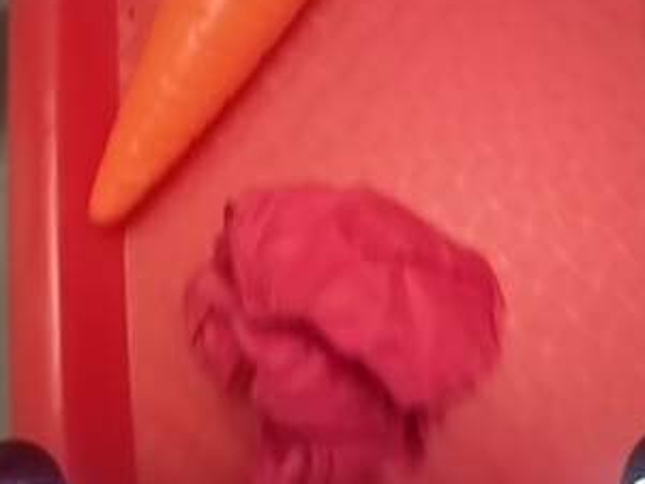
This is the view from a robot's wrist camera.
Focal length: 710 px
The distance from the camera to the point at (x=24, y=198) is 13 centimetres.
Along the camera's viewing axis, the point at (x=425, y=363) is 10 centimetres out.
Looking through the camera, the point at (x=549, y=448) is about 13 centimetres away.
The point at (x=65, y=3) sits 14 centimetres from the camera.
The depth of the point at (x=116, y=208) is 14 centimetres.
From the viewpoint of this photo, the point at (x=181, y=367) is 14 centimetres away.
